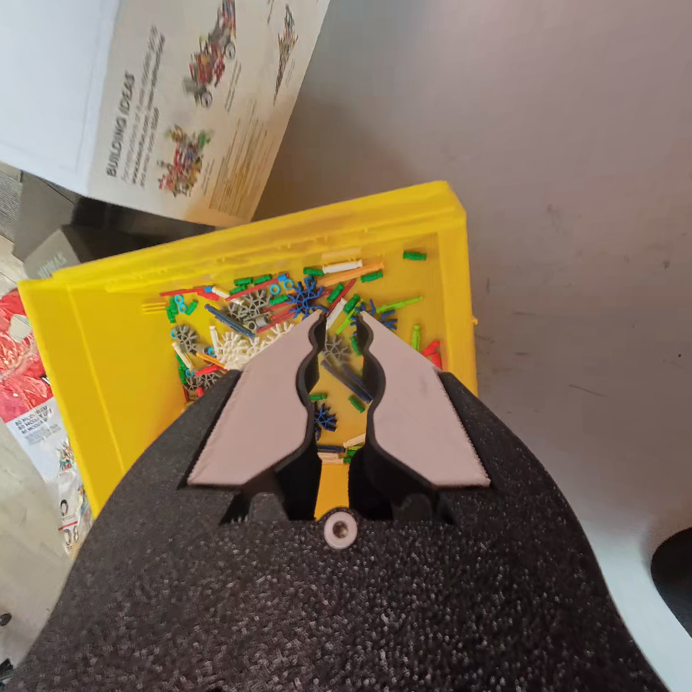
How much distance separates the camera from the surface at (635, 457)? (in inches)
around 8.4 inches
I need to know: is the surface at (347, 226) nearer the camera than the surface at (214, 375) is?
yes
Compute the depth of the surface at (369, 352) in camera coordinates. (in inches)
around 4.2 inches
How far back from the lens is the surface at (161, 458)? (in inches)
around 2.7 inches
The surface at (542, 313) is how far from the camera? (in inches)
around 8.3 inches
